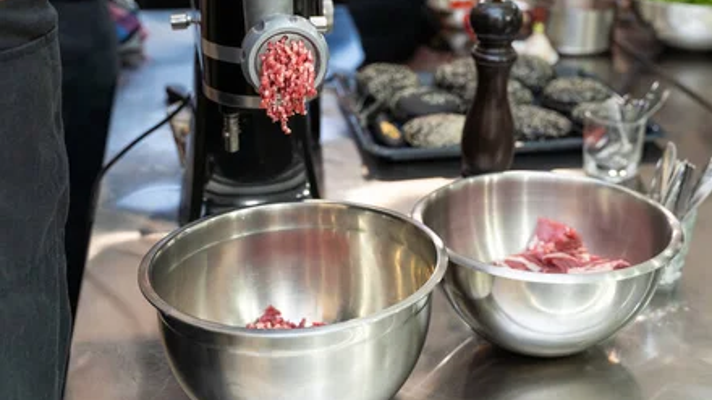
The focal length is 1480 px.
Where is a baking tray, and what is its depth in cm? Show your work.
Position in the image: (444, 153)
Opposite edges: (343, 114), (661, 136)
Apparent span = sqrt((661 - 343)^2 + (136 - 114)^2) = 319 px
Actual span ≈ 43.6 cm
Distance from the camera = focal length * actual span / apparent span = 1480 * 43.6 / 319 = 202.3 cm
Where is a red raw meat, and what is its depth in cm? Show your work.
Position in the image: (559, 253)
Opposite edges: (497, 261), (630, 264)
Apparent span = sqrt((630 - 497)^2 + (264 - 261)^2) = 133 px
Actual span ≈ 13.9 cm
Distance from the camera = focal length * actual span / apparent span = 1480 * 13.9 / 133 = 154.7 cm
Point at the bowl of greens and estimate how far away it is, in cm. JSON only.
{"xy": [698, 8], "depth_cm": 257.3}
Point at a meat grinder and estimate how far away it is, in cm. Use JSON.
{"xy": [237, 38], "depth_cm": 149.5}
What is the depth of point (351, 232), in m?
1.504
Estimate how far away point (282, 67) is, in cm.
138.7
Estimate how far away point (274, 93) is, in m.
1.402
